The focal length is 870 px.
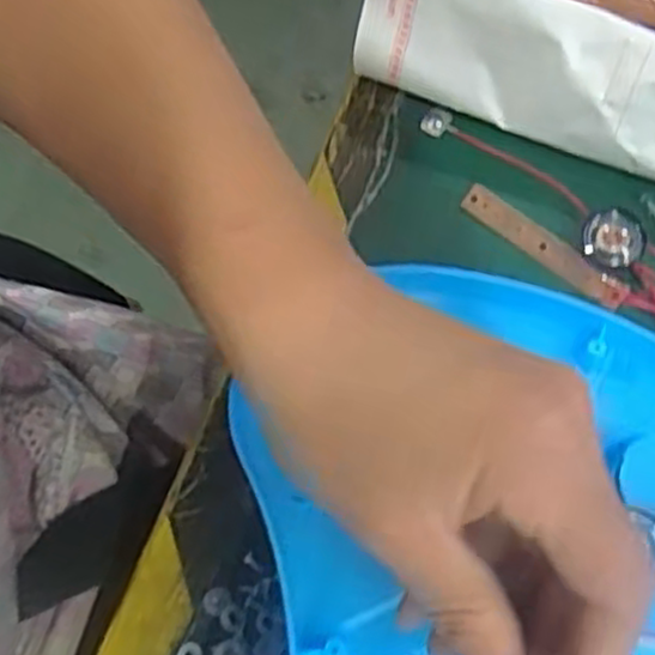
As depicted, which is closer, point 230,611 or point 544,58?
point 230,611

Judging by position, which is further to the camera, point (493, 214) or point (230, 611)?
point (493, 214)

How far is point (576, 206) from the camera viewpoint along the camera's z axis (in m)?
0.367

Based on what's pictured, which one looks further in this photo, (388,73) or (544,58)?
(388,73)

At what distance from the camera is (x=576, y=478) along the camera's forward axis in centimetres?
19.4

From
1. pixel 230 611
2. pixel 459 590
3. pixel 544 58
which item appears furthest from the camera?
pixel 544 58

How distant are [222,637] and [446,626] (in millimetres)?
114

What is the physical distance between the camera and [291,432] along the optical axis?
9.01 inches

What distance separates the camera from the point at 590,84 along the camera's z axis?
35.0 centimetres

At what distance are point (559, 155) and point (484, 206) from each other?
46 mm

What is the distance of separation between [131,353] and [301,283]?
0.238 m

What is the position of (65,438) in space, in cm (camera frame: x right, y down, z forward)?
(-10.2, 4.4, 36.1)

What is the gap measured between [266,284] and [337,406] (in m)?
0.038

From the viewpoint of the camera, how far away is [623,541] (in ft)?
0.645

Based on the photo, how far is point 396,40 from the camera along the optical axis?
0.386 meters

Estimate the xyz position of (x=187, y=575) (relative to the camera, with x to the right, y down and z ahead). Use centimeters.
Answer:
(-4.9, 9.0, 32.4)

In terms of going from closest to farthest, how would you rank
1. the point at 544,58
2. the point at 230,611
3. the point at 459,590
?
the point at 459,590 < the point at 230,611 < the point at 544,58

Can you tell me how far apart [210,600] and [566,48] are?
0.259 m

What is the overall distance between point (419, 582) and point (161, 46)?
0.547 ft

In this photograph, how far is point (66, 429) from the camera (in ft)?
1.185

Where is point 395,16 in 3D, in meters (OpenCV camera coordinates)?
(0.031, -0.137, 0.381)

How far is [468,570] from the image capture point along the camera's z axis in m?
0.215

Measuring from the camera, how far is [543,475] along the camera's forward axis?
19.3 centimetres
